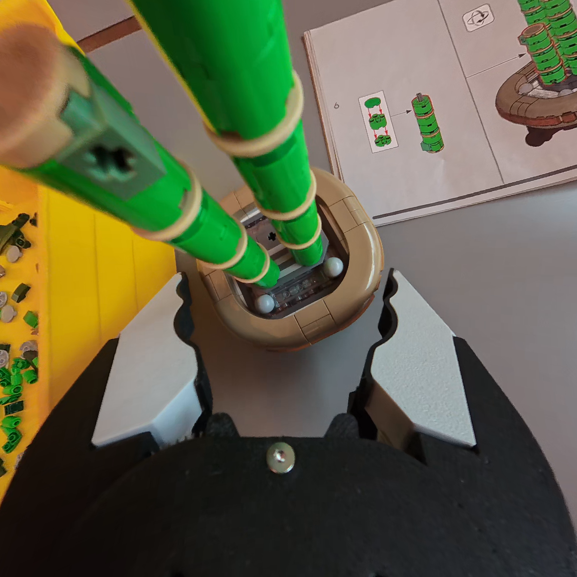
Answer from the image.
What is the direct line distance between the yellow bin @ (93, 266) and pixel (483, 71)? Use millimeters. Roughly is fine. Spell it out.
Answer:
Two hundred seventy-one millimetres.
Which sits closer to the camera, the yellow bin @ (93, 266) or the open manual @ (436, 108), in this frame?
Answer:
The yellow bin.
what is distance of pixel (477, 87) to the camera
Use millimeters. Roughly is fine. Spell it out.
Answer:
One hundred sixty-seven millimetres.
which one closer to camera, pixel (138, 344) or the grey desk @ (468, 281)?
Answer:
Pixel (138, 344).
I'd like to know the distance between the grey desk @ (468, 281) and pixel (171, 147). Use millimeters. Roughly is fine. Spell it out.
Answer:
Two hundred fifty-six millimetres.
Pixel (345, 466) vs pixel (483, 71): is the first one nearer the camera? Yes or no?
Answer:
Yes.
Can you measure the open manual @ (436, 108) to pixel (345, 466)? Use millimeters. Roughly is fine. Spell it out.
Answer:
Two hundred twenty-four millimetres.
